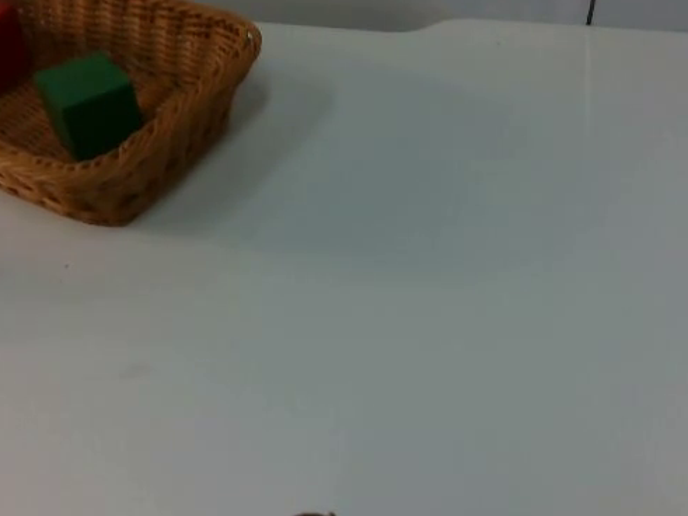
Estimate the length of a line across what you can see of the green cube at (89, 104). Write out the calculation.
Physical size ~ 5.9 cm
Opposite edges: (50, 121), (132, 87)
Size in pixels = sqrt((132 - 50)**2 + (121 - 87)**2) = 89 px
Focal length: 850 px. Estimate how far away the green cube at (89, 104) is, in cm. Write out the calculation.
Depth = focal length * physical size / size in pixels = 850 * 5.9 / 89 = 56.3 cm
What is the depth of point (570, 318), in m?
0.513
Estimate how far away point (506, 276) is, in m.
0.535
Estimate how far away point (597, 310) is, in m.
0.517
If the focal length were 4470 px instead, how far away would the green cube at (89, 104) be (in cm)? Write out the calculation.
Depth = focal length * physical size / size in pixels = 4470 * 5.9 / 89 = 296.3 cm
